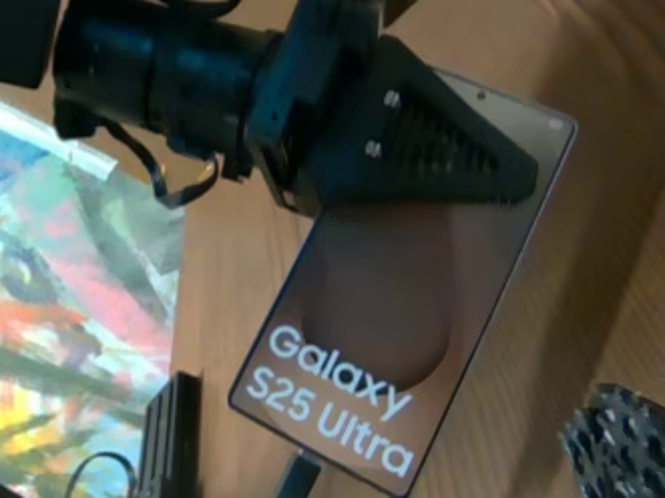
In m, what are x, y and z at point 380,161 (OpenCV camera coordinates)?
(0.017, -0.034, 0.255)

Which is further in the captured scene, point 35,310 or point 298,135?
point 35,310

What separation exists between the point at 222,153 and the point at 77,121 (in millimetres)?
76

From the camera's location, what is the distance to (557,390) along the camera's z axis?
0.271 metres

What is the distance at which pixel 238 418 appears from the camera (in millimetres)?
471

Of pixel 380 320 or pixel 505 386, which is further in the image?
pixel 505 386

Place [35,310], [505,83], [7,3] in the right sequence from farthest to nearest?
[35,310], [505,83], [7,3]

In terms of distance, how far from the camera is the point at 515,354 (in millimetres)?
294

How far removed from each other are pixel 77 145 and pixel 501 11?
1.950 ft

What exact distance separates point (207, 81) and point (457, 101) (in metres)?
0.098

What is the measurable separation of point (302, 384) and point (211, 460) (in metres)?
0.256

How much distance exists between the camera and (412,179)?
256 millimetres

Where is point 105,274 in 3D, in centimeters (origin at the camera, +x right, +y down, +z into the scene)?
(-34.7, 3.9, 96.0)

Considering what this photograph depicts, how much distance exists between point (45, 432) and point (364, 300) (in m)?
1.137

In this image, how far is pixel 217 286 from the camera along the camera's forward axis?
614 millimetres

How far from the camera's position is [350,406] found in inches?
9.98

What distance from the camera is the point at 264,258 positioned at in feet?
1.826

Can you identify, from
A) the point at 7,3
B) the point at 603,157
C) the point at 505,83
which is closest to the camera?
the point at 7,3

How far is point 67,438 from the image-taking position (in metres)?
1.210

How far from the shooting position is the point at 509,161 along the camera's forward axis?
0.856 ft

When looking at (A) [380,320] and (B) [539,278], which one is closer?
(A) [380,320]

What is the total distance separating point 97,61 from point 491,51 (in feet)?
0.814

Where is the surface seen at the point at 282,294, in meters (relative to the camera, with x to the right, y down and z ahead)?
(-0.021, 0.018, 0.263)
